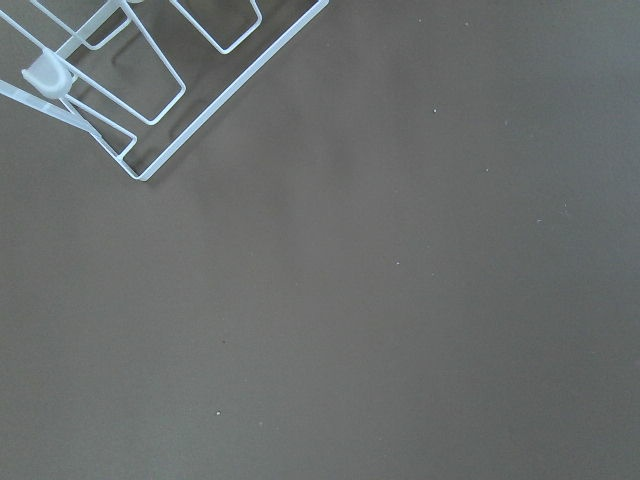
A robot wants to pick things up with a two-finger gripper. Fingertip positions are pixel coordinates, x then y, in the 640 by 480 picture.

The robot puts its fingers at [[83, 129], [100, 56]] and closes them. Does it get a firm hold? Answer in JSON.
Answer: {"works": true}

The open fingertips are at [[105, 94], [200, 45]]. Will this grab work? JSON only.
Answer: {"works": false, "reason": "finger_hits_object"}

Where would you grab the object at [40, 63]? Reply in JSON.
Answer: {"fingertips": [[51, 115], [98, 60]]}

